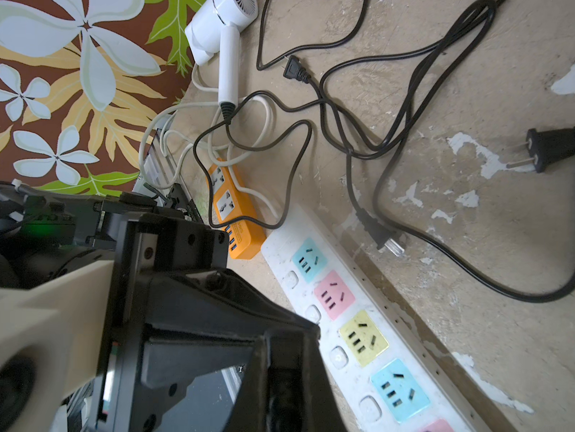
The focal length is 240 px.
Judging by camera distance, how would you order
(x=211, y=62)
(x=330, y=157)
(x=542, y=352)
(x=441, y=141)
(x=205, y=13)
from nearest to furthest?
(x=542, y=352) < (x=441, y=141) < (x=330, y=157) < (x=205, y=13) < (x=211, y=62)

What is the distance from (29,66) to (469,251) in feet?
2.367

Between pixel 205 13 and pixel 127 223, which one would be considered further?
pixel 205 13

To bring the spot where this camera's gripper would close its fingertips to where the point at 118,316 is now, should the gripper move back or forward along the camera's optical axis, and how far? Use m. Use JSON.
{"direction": "forward", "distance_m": 0.020}

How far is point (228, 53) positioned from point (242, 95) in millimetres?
63

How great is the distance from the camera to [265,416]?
6.2cm

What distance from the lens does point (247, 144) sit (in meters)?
0.396

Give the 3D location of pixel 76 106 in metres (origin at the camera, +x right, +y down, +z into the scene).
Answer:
(-0.454, -0.219, 0.498)

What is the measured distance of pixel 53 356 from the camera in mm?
68

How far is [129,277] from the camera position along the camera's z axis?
0.387 ft

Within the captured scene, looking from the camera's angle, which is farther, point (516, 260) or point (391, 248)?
point (391, 248)

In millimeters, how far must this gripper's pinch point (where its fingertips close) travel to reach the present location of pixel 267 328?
17

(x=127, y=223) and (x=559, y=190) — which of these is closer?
(x=127, y=223)

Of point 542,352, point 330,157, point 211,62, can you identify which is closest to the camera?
point 542,352

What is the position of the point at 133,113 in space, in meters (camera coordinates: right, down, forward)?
(-0.375, -0.231, 0.570)

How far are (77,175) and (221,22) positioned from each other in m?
0.493

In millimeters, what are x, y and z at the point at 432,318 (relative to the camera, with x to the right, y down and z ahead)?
(125, 83, 215)

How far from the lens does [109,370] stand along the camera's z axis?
0.112 metres

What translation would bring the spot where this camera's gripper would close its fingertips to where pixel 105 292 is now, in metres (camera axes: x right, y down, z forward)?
(-0.084, -0.016, 0.017)

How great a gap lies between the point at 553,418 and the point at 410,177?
184 mm

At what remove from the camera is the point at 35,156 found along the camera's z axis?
50.6cm

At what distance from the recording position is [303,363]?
7.8 cm

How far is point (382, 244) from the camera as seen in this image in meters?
0.221

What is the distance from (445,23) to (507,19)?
4.8 cm

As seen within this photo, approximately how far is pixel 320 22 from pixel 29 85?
549 millimetres

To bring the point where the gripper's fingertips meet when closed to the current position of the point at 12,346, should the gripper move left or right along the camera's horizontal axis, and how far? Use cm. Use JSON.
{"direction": "left", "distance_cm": 6.2}

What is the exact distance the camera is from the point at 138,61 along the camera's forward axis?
0.517m
